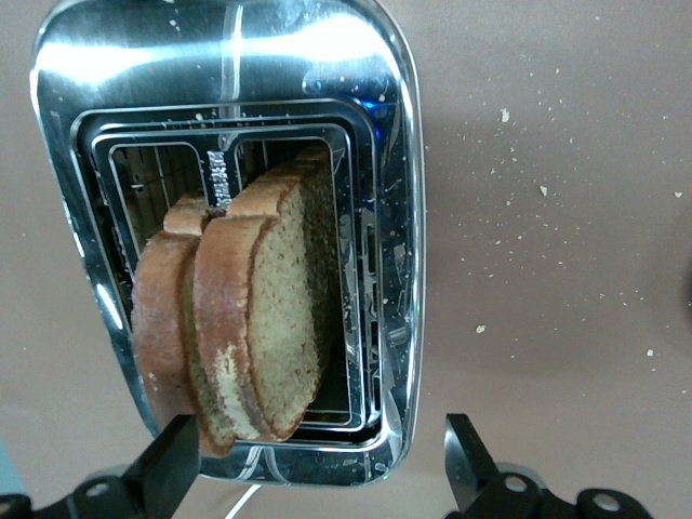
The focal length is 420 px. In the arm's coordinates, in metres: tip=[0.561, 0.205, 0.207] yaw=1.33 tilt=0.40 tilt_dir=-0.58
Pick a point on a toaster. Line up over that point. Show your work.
Toaster: pixel (389, 161)
Going straight down, the gripper lands at: (371, 225)
Offset right in the image ≈ 0.022 m
Offset up in the image ≈ 0.094 m
Image right, in the arm's axes = (cos(yaw), sin(yaw)) = (cos(1.33), sin(1.33)) = (0.238, 0.971)
Image up, in the arm's axes = (-sin(yaw), cos(yaw)) = (-0.971, 0.238)
Move = offset right × image right + offset up × image up = 0.022 × (0.238, 0.971) + 0.094 × (-0.971, 0.238) = (-0.086, 0.044) m
New position = tip + move = (0.561, 0.205) + (-0.086, 0.044) = (0.475, 0.249) m
Distance to move = √((-0.086)² + 0.044²) = 0.097 m
Lined up to begin with (within 0.02 m)? 0.097 ≥ 0.02, so no
